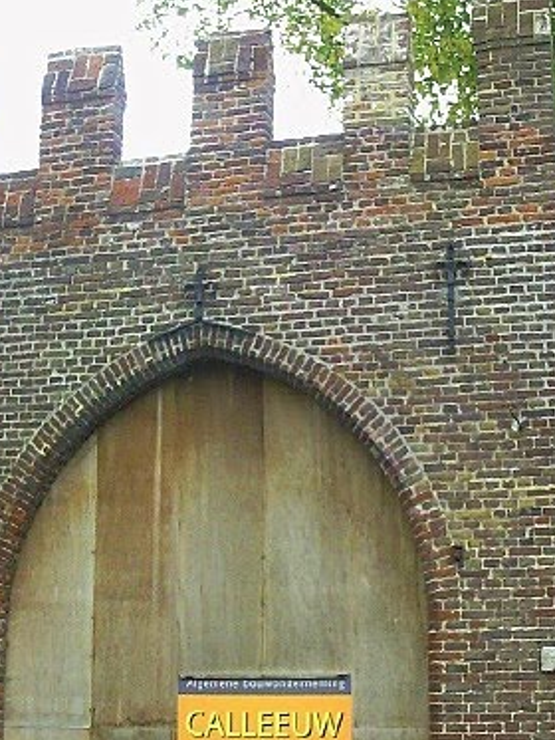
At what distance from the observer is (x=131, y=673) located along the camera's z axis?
11.0m

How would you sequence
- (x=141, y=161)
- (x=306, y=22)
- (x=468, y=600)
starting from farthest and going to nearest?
(x=306, y=22) → (x=141, y=161) → (x=468, y=600)

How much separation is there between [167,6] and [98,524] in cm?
989

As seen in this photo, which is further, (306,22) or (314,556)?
(306,22)

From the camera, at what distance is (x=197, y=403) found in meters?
11.3

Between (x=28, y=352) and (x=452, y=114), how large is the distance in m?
6.59

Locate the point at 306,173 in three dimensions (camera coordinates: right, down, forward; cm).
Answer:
(23, -152, 1111)

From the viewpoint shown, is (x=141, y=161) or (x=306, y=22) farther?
(x=306, y=22)

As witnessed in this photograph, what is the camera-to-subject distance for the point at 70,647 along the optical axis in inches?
441

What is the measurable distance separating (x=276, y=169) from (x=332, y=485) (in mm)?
2523

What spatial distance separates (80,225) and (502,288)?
3578 millimetres

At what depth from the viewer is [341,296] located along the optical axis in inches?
424

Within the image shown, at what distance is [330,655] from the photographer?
1051 cm

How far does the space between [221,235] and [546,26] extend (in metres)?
2.93

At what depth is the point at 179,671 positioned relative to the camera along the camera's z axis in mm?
10885

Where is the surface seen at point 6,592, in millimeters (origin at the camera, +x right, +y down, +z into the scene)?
(-2155, 1770, 11339)

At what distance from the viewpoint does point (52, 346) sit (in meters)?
11.6

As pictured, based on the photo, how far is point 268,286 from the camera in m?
11.0

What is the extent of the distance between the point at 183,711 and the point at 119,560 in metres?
1.30

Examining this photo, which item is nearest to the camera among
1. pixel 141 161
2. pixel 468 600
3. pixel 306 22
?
pixel 468 600

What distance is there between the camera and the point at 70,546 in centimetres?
1137

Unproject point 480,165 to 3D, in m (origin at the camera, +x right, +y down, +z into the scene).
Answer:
(1.51, -1.51, 10.56)
